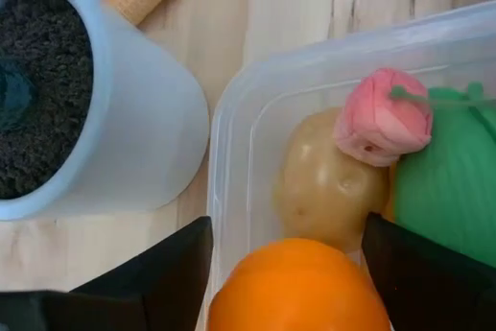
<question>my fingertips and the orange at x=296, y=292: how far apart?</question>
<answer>The fingertips are 3.5 cm from the orange at x=296, y=292.</answer>
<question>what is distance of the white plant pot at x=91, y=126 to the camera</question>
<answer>Looks like 9.8 cm.</answer>
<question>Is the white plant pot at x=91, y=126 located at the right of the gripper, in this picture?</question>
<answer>No</answer>
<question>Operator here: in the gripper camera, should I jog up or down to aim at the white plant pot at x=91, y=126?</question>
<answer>The gripper should go up.</answer>
